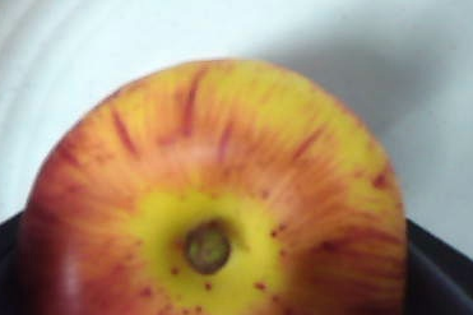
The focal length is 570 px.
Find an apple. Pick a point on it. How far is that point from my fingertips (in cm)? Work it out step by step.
Where the fingertips would meet: pixel (226, 237), depth: about 12.3 cm
Apple: pixel (216, 214), depth: about 8.6 cm
Forward = object depth - fingertip depth = 8.6 - 12.3 = -3.7 cm
Right of the fingertips: about -0.2 cm
Down from the fingertips: about -1.2 cm
Straight-line distance = sqrt(forward^2 + right^2 + down^2) = sqrt((-3.7)^2 + (-0.2)^2 + (-1.2)^2) = 3.9 cm
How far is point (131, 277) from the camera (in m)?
0.084
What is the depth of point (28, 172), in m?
0.149
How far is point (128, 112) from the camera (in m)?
0.091
